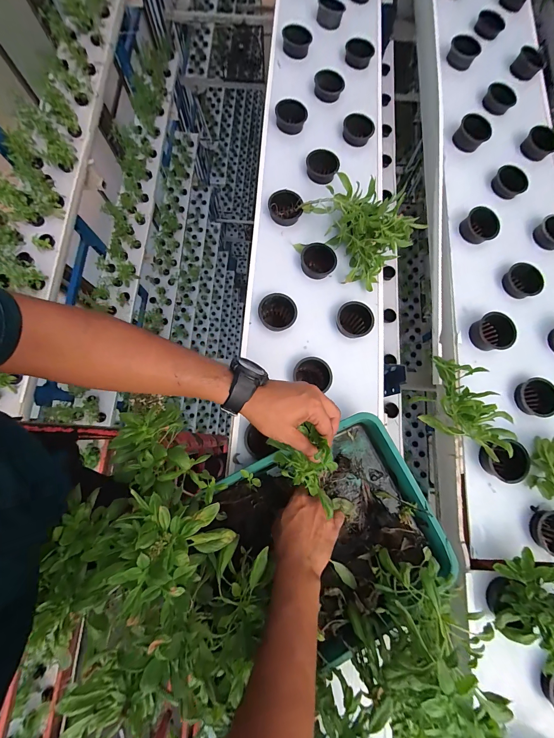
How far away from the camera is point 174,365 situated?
0.31 m

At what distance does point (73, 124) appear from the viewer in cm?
162.5

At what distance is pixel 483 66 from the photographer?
716 millimetres

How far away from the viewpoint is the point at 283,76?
69.5cm

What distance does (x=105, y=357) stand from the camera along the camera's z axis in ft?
0.92

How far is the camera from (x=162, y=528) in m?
0.33

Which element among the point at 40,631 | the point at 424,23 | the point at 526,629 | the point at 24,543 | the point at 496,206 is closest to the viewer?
the point at 24,543

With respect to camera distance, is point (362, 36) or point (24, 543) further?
point (362, 36)

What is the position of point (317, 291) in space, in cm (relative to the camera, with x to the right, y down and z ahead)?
(8.8, -16.7, 61.3)

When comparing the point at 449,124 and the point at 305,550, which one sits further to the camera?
the point at 449,124

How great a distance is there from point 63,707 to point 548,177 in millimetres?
1247

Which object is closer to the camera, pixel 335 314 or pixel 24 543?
pixel 24 543

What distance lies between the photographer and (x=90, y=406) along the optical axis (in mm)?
2075

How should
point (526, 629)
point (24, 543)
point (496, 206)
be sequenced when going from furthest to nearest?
point (496, 206), point (526, 629), point (24, 543)

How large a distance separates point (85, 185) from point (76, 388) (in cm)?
136.6

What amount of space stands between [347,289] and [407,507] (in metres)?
0.44

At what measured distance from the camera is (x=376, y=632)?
1.410ft

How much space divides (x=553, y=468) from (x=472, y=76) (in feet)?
3.05

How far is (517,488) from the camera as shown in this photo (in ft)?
1.78

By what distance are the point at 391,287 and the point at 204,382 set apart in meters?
1.45

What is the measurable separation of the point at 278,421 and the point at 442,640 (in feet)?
1.13

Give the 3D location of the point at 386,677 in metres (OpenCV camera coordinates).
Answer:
(0.140, 0.396, 0.365)

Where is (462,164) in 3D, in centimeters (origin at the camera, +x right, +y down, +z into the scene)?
(44.9, -49.5, 68.7)
